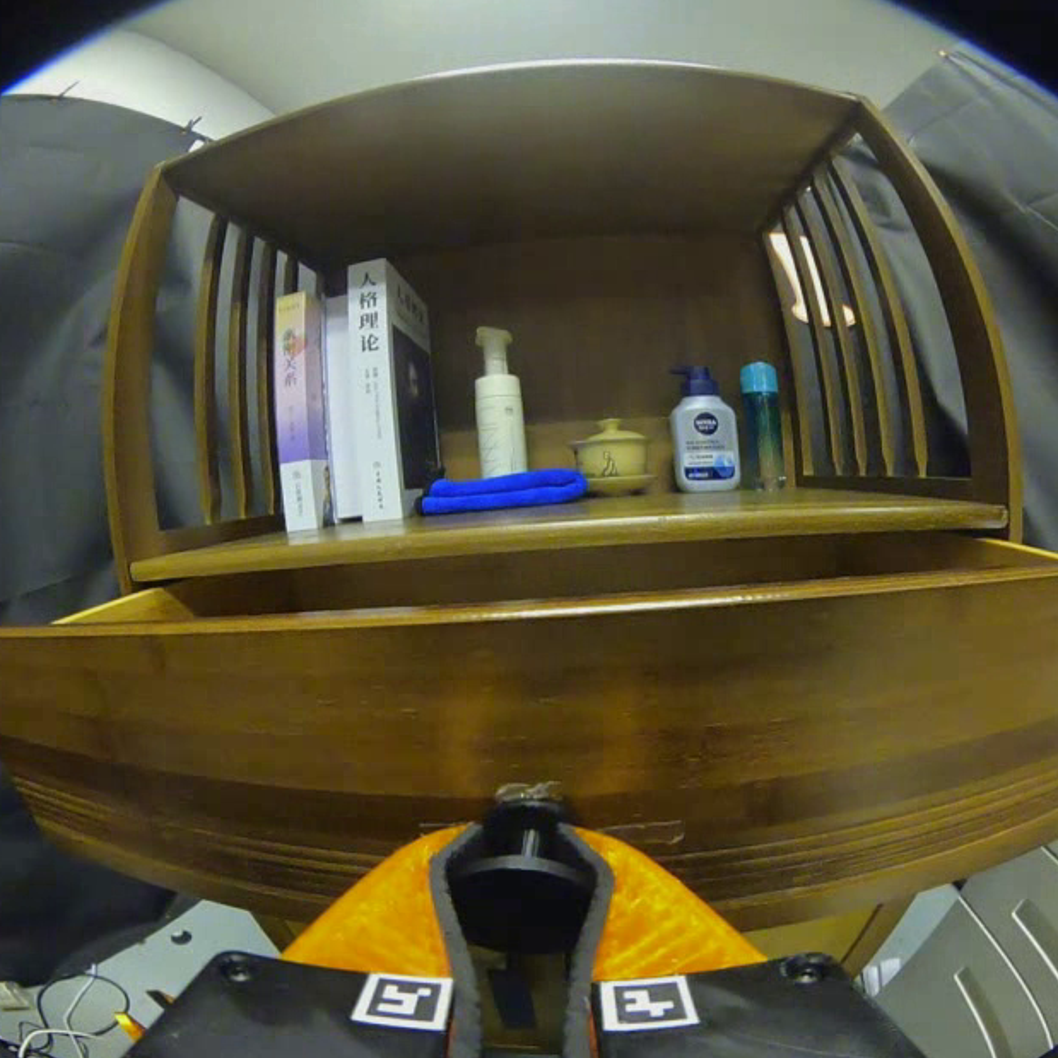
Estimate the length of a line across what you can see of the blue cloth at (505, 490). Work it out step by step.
Real size ≈ 13.3 cm
Edge pixels: (422, 498), (585, 483)
Apparent size = √((585 − 422)² + (498 − 483)²) = 164 px
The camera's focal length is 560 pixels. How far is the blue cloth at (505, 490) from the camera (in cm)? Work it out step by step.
Distance = focal length × real size ÷ apparent size = 560 × 13.3 ÷ 164 = 45.4 cm
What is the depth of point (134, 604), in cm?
26.3
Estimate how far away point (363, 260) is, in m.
0.525
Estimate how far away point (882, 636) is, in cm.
12.9
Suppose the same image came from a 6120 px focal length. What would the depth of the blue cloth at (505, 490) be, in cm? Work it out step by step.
Distance = focal length × real size ÷ apparent size = 6120 × 13.3 ÷ 164 = 496.3 cm
